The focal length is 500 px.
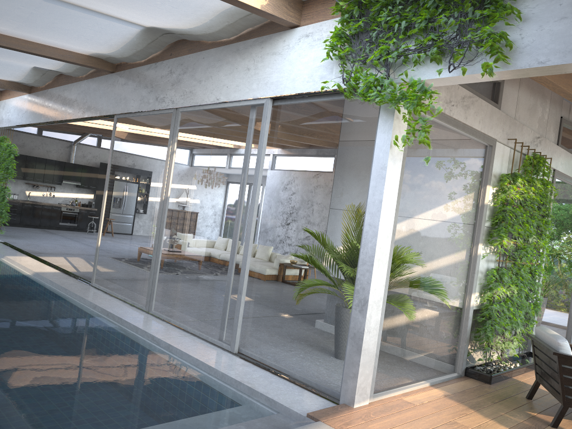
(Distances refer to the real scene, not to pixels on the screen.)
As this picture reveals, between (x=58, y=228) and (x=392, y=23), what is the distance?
50.0ft

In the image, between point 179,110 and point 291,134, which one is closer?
point 291,134

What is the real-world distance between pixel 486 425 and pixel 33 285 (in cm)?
655

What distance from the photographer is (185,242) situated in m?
6.10

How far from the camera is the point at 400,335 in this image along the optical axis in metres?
4.58

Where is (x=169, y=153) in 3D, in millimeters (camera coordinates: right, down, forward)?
(-1541, -802, 6555)

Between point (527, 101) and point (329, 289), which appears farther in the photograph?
point (527, 101)

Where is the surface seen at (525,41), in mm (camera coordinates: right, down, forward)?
(1635, -1181, 3384)

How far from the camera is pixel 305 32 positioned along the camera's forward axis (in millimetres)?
4931

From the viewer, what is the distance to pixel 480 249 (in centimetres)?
548

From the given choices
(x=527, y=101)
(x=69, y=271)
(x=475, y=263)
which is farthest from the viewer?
(x=69, y=271)

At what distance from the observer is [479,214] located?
5.48 metres

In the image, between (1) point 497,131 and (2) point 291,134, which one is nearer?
(2) point 291,134

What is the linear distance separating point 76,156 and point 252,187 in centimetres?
1397

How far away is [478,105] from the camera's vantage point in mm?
5109

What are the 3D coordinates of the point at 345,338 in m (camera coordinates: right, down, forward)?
(0.52, 1.08, 4.33)

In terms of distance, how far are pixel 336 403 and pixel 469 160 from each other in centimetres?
282

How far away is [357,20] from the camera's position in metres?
4.32

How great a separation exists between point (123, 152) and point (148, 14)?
2.71 metres

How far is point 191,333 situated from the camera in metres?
5.78

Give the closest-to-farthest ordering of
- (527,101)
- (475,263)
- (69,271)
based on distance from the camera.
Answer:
(475,263) < (527,101) < (69,271)

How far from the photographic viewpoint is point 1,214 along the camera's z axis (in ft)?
40.0

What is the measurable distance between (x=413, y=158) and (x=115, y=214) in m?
4.85
